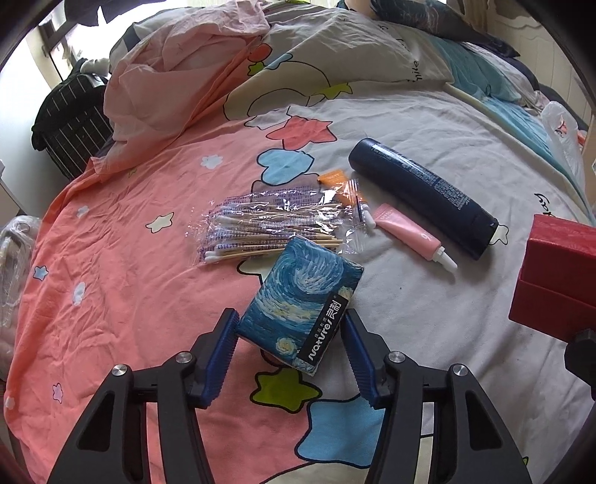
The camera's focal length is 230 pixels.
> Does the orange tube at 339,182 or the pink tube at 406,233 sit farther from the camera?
the orange tube
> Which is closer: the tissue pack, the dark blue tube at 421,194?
the tissue pack
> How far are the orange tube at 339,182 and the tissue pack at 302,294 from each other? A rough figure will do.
~4 in
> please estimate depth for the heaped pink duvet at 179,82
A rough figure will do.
~10 in
